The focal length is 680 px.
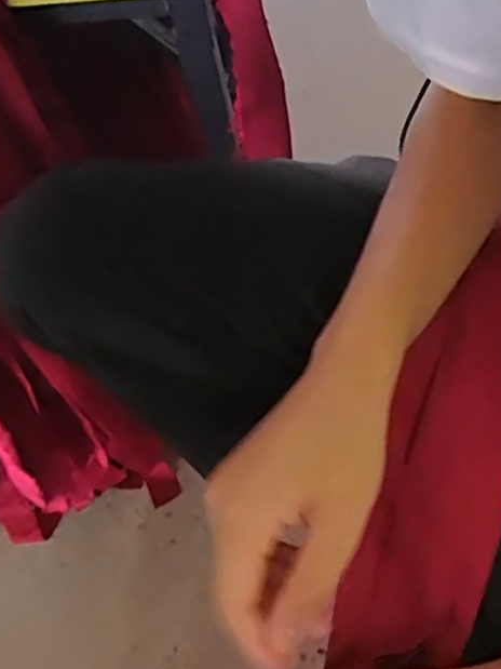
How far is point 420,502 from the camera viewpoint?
40.1 cm

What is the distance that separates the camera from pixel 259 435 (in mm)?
353

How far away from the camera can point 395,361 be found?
35.2cm

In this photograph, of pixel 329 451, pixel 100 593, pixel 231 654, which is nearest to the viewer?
pixel 329 451

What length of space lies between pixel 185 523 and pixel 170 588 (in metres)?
0.085

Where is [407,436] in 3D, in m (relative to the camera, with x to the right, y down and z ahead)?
(0.094, 0.060, 0.408)

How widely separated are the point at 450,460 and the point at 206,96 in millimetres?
393

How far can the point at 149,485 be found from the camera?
104.2 cm

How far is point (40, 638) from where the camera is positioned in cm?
96.2

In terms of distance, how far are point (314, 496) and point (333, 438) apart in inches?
1.14

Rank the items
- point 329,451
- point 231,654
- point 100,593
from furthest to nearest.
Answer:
point 100,593 → point 231,654 → point 329,451

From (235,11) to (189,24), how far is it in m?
0.055

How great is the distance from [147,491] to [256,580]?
0.746 m

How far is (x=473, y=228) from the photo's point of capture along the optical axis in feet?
1.335

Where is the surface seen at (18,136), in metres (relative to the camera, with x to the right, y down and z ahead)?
(-0.238, -0.205, 0.708)

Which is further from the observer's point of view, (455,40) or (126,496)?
(126,496)

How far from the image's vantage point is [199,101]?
612mm

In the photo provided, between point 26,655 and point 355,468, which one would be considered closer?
point 355,468

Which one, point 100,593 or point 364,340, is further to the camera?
point 100,593

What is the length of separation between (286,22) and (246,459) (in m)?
0.360

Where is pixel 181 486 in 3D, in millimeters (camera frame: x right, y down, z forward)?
(-98, 220, 1040)

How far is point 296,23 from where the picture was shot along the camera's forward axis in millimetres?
531

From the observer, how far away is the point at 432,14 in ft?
1.130
